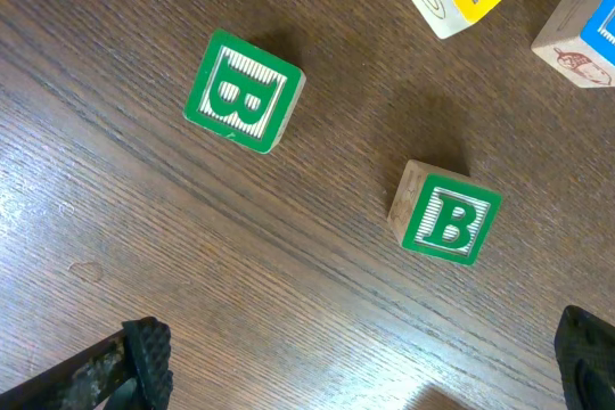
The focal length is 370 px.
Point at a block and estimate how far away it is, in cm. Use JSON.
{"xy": [248, 84], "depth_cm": 12.0}
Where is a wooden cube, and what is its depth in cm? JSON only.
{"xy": [450, 21], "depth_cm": 13.0}
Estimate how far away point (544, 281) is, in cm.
18.0
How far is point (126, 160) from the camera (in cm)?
15.1
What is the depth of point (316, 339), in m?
0.18
